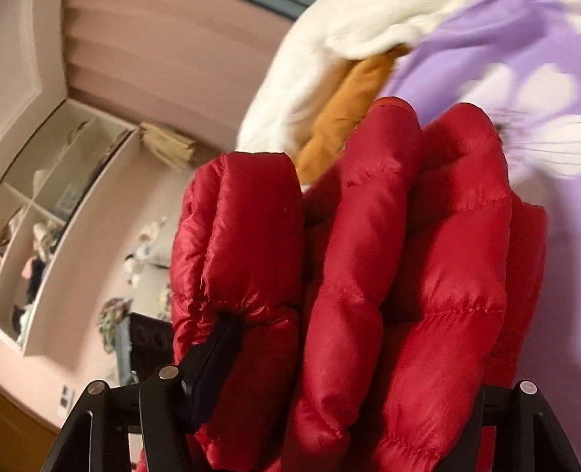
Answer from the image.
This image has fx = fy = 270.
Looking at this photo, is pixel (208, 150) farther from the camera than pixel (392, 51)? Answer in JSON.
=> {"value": true}
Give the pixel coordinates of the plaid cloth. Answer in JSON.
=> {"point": null}
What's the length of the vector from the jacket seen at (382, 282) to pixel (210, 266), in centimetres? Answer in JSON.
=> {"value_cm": 5.7}
